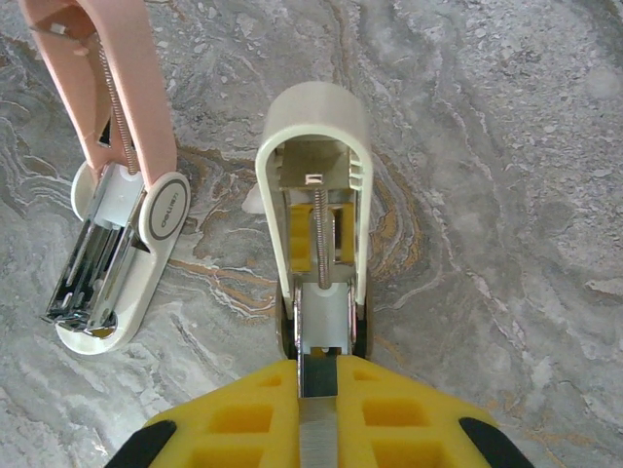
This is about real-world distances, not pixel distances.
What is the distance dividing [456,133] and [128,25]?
0.354 ft

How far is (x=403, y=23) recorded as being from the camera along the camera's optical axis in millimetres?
149

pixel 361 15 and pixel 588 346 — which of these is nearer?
pixel 588 346

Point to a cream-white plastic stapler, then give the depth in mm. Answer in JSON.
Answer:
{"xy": [314, 113], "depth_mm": 67}

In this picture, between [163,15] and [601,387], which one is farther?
[163,15]

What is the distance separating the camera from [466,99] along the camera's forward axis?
140 millimetres

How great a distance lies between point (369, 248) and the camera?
0.131 meters

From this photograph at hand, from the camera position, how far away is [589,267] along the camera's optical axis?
0.125 meters

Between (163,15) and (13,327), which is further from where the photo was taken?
(163,15)

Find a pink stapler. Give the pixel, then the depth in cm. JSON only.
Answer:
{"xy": [116, 190], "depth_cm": 12.1}

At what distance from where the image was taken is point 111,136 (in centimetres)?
11.2

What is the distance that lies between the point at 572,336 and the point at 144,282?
141 millimetres

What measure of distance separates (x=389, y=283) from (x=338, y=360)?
46mm

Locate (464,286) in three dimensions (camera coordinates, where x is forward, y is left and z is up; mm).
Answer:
(127, -51, -17)

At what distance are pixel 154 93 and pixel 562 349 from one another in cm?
14.4

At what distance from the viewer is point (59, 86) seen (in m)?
0.097

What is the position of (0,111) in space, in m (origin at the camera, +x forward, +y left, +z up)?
(0.154, 0.127, 0.050)

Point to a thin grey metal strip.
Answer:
(317,433)

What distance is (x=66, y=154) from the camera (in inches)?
5.81

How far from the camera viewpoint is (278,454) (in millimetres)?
55
